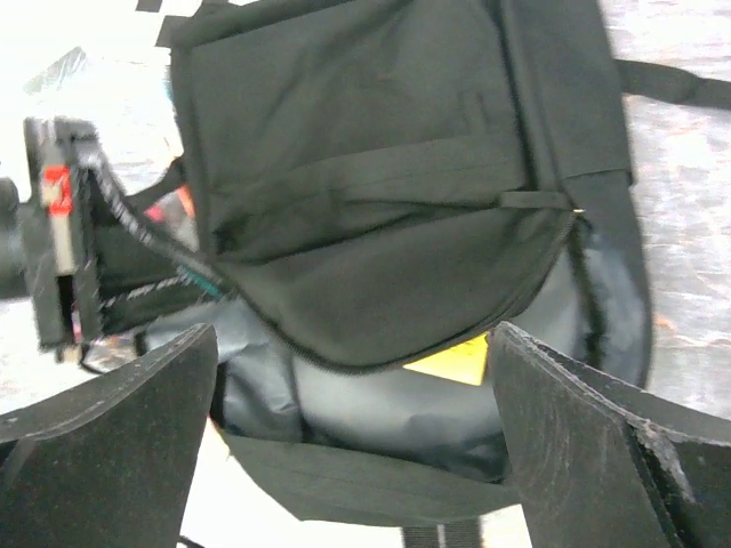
1. I want to know how far pixel (15, 343) is from the camera. Report lengths in millimetres.
443 millimetres
2. Measure pixel (706, 93) to pixel (15, 343), straight line. Report lengths in millimetres.
613 millimetres
3. Quick one: depth of pixel (523, 319)? Report lengths in millimetres.
300 millimetres
4. Which sits closer to the camera, pixel (725, 314) or pixel (46, 474), in this frame?
pixel (46, 474)
5. Guess how far pixel (706, 93) is from the lens. Report lengths in millimetres.
370 millimetres
6. Determine whether pixel (48, 430) is positioned at a distance of less than 32 millimetres from the camera. (Y/N)
N
